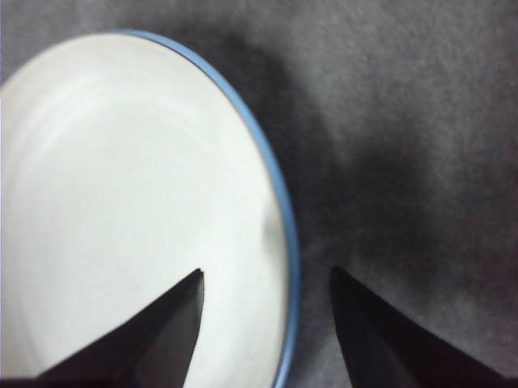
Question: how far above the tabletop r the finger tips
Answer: Approx. 27mm

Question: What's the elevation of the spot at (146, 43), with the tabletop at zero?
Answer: Approx. 30mm

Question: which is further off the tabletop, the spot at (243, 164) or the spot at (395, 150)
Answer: The spot at (243, 164)

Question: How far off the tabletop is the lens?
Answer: Approx. 135mm

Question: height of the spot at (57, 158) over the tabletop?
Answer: Approx. 16mm

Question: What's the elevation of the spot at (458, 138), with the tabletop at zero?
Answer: Approx. 0mm

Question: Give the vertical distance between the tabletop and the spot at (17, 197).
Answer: Approx. 21mm

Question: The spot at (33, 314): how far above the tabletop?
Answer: Approx. 19mm

